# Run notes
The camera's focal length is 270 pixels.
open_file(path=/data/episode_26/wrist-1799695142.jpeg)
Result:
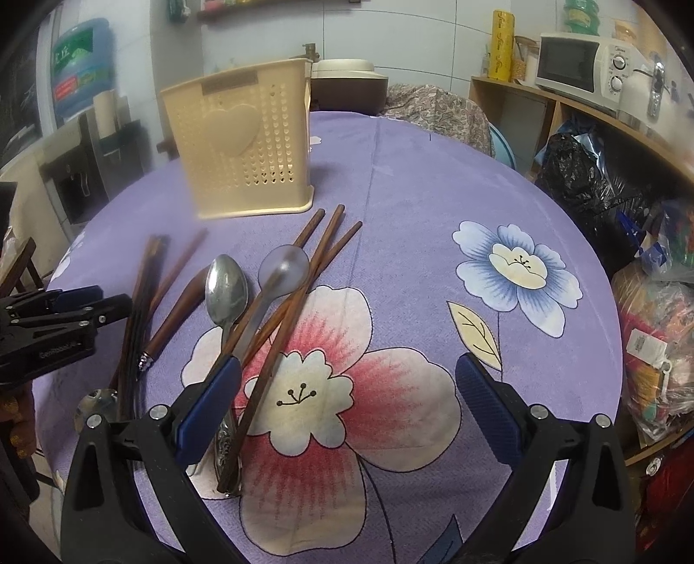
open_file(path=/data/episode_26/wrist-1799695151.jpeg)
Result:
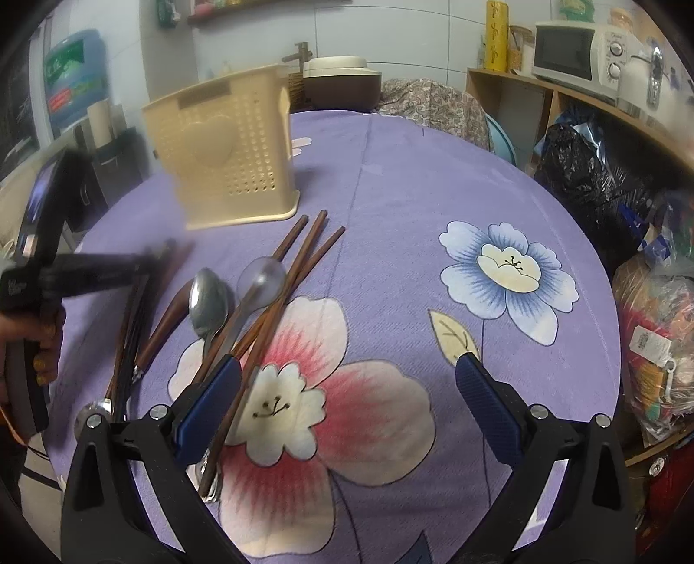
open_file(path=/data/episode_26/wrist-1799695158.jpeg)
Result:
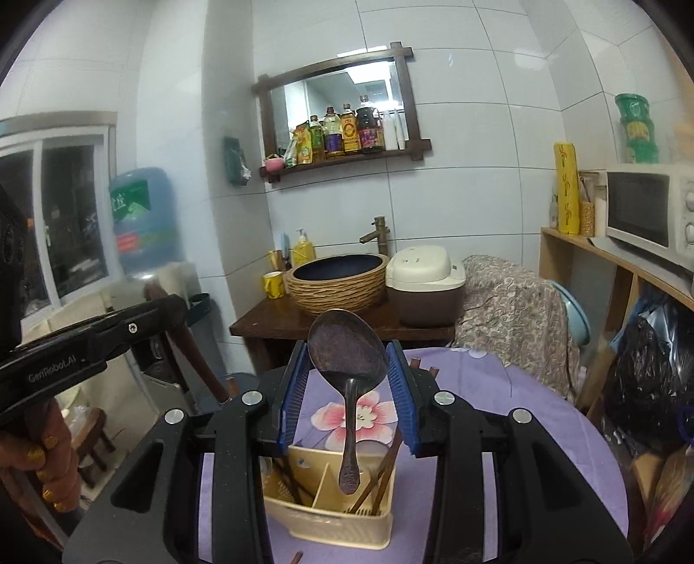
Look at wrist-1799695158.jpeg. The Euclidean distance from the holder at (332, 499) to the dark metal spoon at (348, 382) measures 24 cm.
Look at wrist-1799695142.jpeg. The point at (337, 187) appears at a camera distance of 31 cm.
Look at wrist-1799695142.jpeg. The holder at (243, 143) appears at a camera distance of 21 cm.
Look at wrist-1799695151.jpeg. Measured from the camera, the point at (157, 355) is 16 cm away.
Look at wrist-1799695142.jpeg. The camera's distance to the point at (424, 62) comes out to 88 cm.
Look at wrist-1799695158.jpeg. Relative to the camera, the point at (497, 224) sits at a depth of 102 cm.
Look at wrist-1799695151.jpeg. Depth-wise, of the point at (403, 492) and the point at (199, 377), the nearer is the point at (403, 492).
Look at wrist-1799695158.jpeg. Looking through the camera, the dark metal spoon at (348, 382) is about 11 cm away.
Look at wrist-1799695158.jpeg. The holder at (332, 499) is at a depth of 23 cm.
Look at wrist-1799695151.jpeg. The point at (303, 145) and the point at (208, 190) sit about 26 cm from each other.
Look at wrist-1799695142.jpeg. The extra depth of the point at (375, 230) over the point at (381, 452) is 13 cm.
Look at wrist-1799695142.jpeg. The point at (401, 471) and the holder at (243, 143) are 27 cm apart.
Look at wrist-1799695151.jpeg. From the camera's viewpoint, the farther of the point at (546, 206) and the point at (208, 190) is the point at (546, 206).
